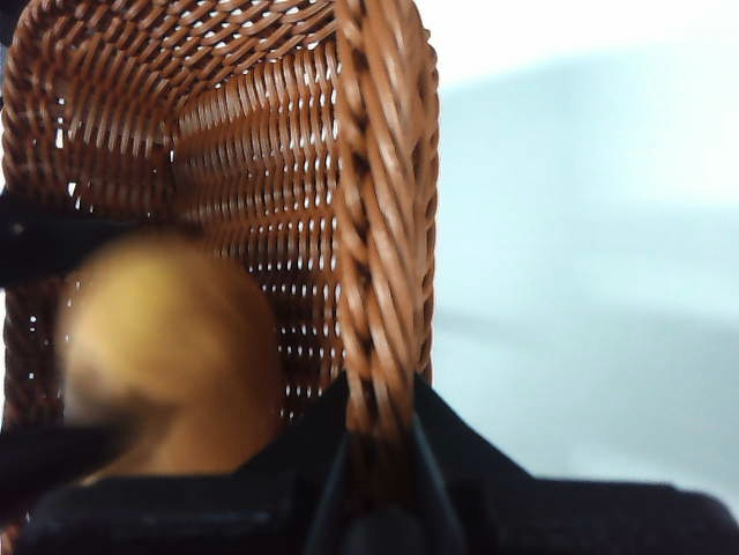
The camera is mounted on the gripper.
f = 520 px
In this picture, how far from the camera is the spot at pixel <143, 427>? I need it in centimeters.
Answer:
16 centimeters
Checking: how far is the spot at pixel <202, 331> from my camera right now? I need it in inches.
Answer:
7 inches
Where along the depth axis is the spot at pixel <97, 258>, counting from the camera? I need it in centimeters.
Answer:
22 centimeters
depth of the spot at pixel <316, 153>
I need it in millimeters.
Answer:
203 millimeters
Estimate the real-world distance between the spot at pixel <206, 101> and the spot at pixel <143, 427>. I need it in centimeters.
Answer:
15 centimeters
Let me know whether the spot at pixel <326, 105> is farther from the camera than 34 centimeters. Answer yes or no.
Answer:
no
